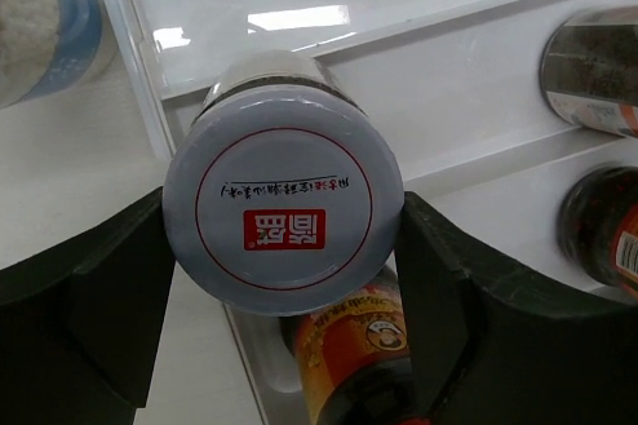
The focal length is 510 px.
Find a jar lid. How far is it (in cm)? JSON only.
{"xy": [283, 196], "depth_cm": 12.4}
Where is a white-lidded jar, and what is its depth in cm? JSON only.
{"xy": [1, 26], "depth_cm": 11.4}
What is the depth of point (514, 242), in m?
0.285
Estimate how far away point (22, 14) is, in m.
0.124
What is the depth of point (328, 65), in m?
0.247
